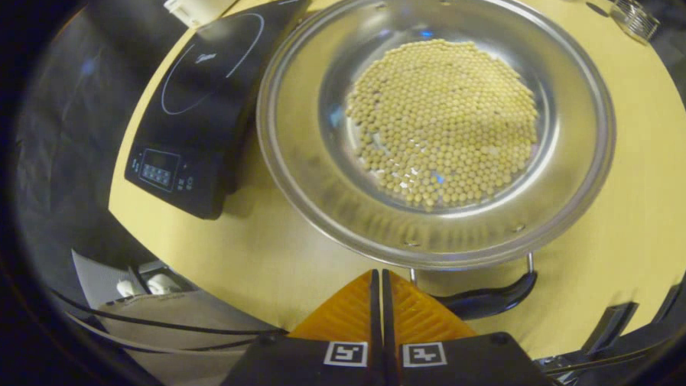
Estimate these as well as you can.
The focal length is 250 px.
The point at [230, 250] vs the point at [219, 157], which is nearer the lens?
the point at [219, 157]

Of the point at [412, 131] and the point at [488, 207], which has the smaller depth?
the point at [488, 207]

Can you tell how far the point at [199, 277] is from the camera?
26.4 centimetres

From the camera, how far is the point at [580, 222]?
14.2 centimetres

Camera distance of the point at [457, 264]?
12.9 centimetres

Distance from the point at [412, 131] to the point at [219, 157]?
18.7 centimetres

